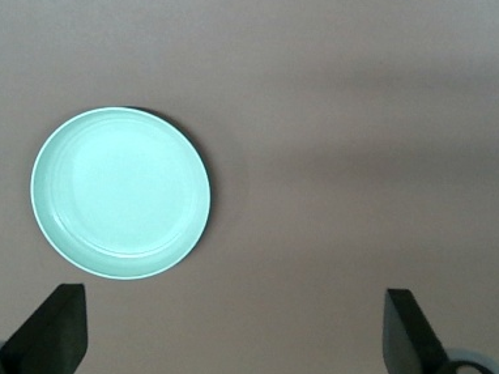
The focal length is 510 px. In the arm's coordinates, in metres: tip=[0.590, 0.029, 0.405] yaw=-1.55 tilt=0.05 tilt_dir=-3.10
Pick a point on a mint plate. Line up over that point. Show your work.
Mint plate: pixel (120, 194)
Spot straight below the gripper: (258, 126)
Offset right in the image ≈ -0.160 m
Offset up in the image ≈ -0.076 m
Image right, in the arm's axes = (cos(yaw), sin(yaw)) = (cos(-1.55), sin(-1.55)) = (0.021, -1.000)
Image up, in the arm's axes = (-sin(yaw), cos(yaw)) = (1.000, 0.021)
Move = offset right × image right + offset up × image up = -0.160 × (0.021, -1.000) + (-0.076) × (1.000, 0.021) = (-0.079, 0.158) m
Goal = tip + move = (0.590, 0.029) + (-0.079, 0.158) = (0.511, 0.187) m
Length of the move = √((-0.079)² + 0.158²) = 0.177 m
Already lined up (within 0.02 m)? 0.177 ≥ 0.02, so no
